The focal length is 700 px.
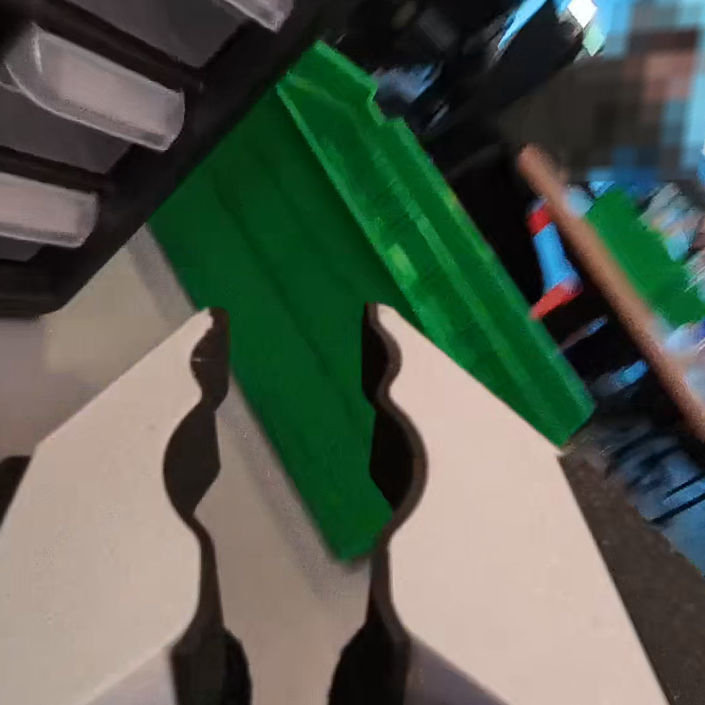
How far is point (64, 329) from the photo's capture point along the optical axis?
10.66 inches

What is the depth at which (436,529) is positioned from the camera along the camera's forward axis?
0.275 ft

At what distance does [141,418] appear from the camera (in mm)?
100

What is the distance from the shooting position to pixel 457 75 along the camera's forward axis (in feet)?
13.58

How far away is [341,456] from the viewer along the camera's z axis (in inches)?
12.27

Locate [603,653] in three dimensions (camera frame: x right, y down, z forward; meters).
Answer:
(0.025, 0.030, 0.070)

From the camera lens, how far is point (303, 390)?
1.051 feet

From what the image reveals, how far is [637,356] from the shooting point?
1682 mm

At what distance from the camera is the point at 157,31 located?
189 mm

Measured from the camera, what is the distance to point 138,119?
0.647 feet
